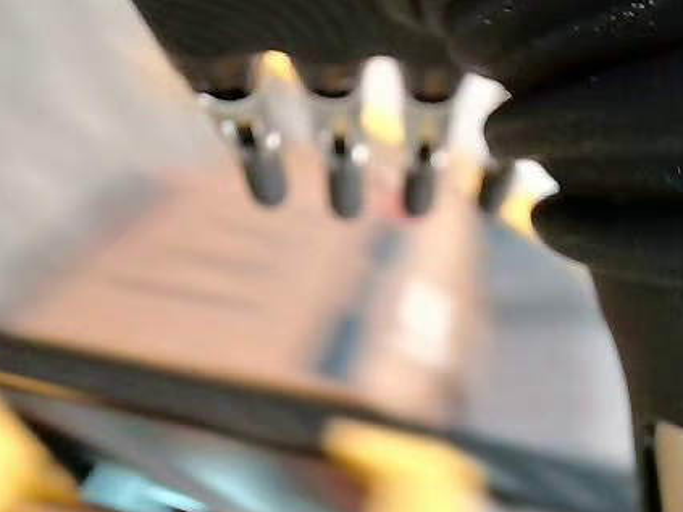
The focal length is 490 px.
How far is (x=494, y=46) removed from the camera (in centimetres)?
6.8

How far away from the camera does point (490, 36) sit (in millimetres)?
67

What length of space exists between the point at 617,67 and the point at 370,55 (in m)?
0.053

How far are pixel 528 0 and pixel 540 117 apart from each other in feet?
0.050

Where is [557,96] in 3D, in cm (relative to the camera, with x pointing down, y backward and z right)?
(-2.1, -6.6, 2.8)

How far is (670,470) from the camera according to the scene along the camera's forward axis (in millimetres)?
72

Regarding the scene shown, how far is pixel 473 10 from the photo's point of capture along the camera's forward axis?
0.066m

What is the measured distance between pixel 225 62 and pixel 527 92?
71mm

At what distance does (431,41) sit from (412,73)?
0.64 inches

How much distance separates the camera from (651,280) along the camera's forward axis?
60mm

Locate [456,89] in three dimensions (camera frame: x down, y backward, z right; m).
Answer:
(-0.042, -0.129, 0.029)

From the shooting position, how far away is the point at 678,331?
6.1 cm

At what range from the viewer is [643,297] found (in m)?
0.065

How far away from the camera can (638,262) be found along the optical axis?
0.059m

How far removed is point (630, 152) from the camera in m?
0.057

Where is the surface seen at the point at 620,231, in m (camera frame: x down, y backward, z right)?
(-0.003, -0.062, 0.036)

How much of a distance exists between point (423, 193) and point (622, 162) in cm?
12.4
